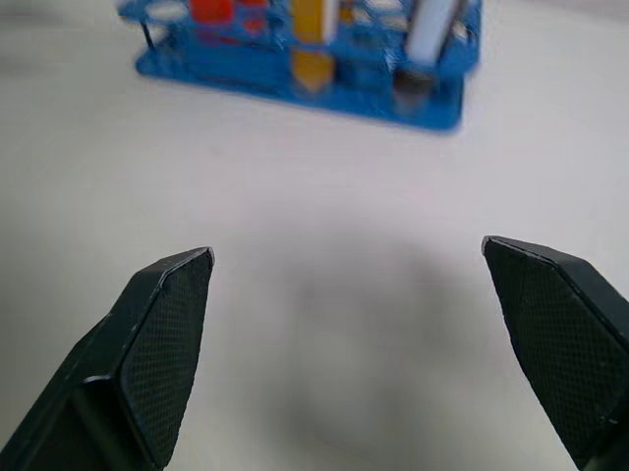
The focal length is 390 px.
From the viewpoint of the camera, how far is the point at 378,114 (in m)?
0.259

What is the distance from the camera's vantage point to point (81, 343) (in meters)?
0.060

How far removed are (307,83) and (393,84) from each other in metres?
0.057

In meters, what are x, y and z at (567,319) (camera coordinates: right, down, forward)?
(0.046, 0.015, 0.069)

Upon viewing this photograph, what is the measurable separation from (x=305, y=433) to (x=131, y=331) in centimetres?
9.0

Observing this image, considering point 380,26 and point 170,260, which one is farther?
point 380,26

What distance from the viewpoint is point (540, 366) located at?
7.7 centimetres

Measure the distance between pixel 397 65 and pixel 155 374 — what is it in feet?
0.730

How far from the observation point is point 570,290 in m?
0.069

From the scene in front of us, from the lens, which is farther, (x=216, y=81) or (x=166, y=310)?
(x=216, y=81)

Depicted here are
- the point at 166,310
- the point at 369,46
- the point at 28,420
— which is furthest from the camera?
the point at 369,46

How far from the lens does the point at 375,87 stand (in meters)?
0.255

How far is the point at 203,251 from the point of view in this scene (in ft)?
0.300

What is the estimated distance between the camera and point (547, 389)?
0.075m

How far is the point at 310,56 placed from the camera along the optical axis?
246 mm

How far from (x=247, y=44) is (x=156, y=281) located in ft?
0.724

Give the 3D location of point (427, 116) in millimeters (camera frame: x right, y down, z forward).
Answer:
(78, -78, 257)

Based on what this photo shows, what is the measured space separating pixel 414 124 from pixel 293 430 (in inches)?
7.91

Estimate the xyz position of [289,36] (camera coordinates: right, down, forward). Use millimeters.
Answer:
(-12, -125, 244)

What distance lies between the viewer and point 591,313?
0.210ft

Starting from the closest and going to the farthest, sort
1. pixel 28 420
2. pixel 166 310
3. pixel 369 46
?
1. pixel 28 420
2. pixel 166 310
3. pixel 369 46
